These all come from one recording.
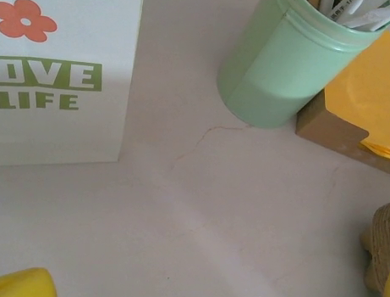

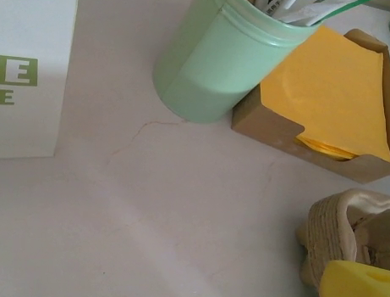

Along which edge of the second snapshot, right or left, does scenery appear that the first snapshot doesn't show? right
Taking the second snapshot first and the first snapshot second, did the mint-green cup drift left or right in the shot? right
